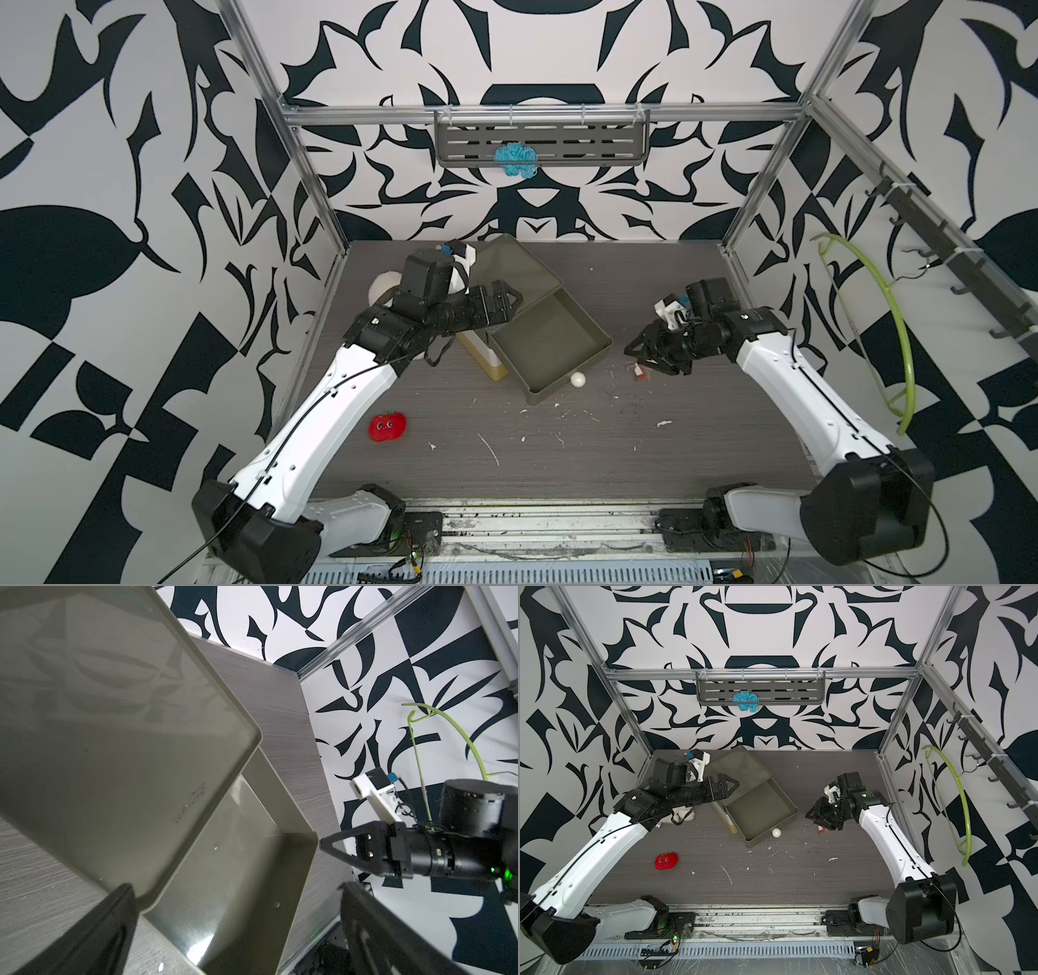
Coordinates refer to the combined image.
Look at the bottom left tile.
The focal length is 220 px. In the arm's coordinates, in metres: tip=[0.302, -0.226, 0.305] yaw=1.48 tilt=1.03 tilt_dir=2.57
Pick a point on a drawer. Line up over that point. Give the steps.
Drawer: pixel (237, 885)
Spot straight below the gripper: (171, 887)
Gap right in the image ≈ 0.112 m
Gap up in the image ≈ -0.007 m
Image right, in the arm's axes = (cos(yaw), sin(yaw)) = (cos(1.48), sin(1.48)) = (0.091, 0.996)
Image up, in the arm's axes = (-sin(yaw), cos(yaw)) = (-0.996, 0.091)
Move = gap right · image right + gap up · image up = 0.112 · (0.091, 0.996) + (-0.007) · (-0.996, 0.091) = (0.017, 0.111) m
Goal = tip + move = (0.302, -0.226) + (0.017, 0.111) = (0.319, -0.115) m
Distance to move = √(0.017² + 0.111²) = 0.112 m
Lined up to begin with (within 0.02 m)? 0.112 ≥ 0.02, so no
